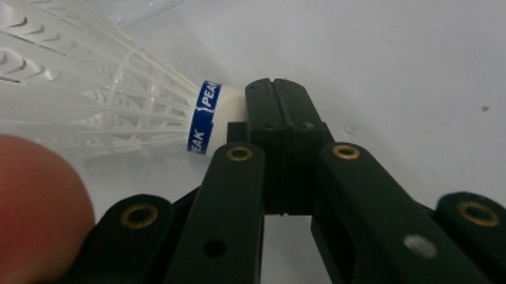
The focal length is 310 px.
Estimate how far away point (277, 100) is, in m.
0.095
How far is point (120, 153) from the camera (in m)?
0.126
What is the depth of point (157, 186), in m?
0.119
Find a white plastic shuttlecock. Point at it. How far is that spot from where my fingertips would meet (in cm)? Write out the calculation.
Where the fingertips would meet: at (274, 130), depth ≈ 11.2 cm
White plastic shuttlecock: at (69, 89), depth ≈ 8.9 cm
Forward = object depth - fingertip depth = 8.9 - 11.2 = -2.3 cm
Right of the fingertips ≈ -6.1 cm
Down from the fingertips ≈ -1.3 cm
Straight-line distance = √(forward² + right² + down²) = √((-2.3)² + (-6.1)² + (-1.3)²) = 6.6 cm
